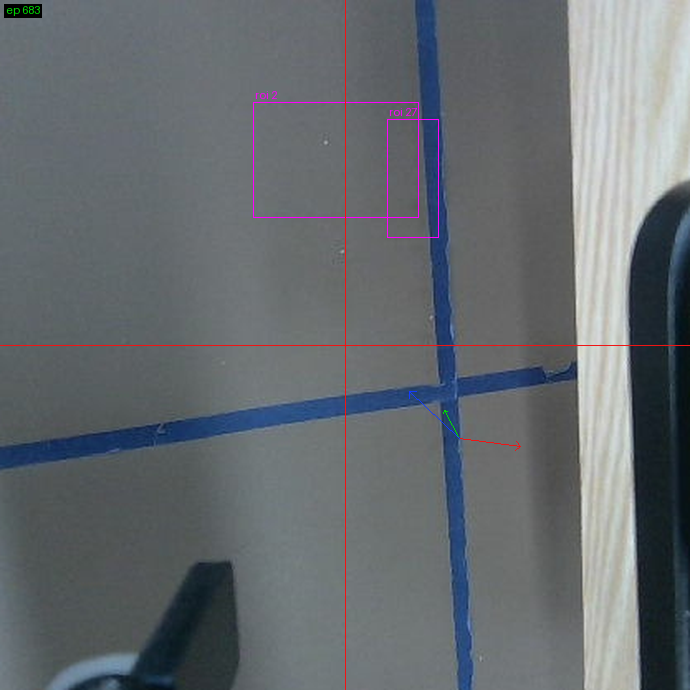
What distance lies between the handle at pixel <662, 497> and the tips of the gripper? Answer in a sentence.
The gap is 4.5 cm.
